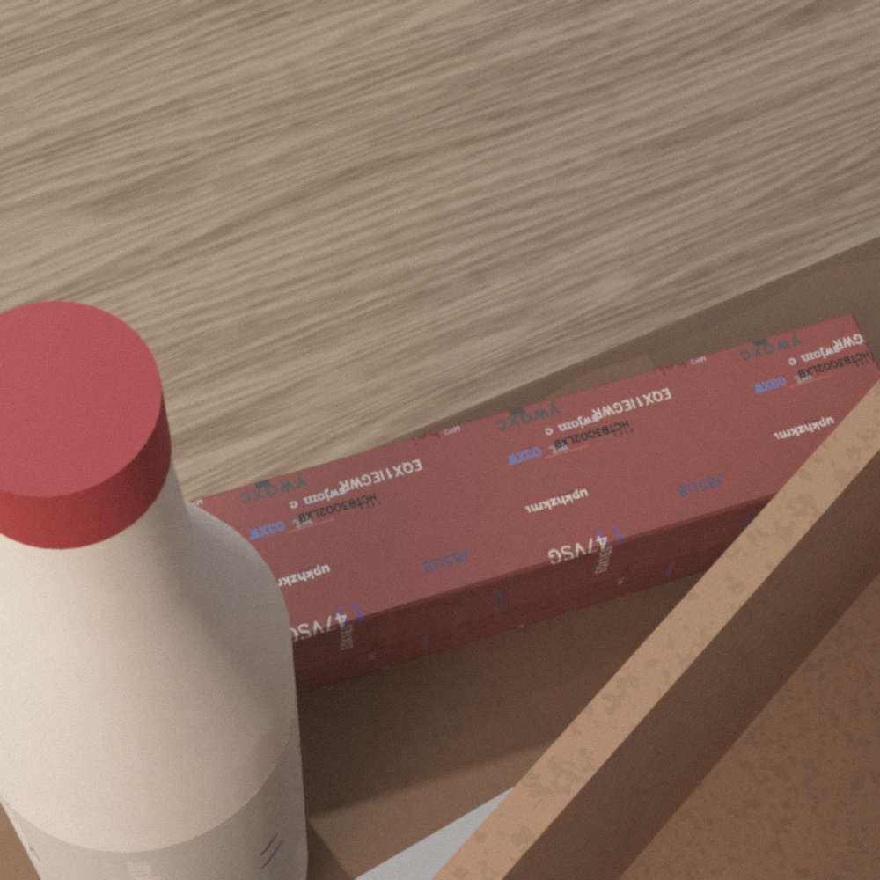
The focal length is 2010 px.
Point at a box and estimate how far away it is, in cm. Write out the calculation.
Pixel: (542, 502)
Endpoints: (526, 405), (583, 607)
Span in the image = sqrt((583 - 526)^2 + (607 - 405)^2) = 210 px
Physical span ≈ 5.4 cm
Depth = focal length * physical span / span in the image = 2010 * 5.4 / 210 = 51.7 cm
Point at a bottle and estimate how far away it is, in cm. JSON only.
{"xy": [131, 631], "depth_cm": 30.9}
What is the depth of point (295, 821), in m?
0.419
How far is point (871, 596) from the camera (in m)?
0.511
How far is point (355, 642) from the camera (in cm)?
47.8
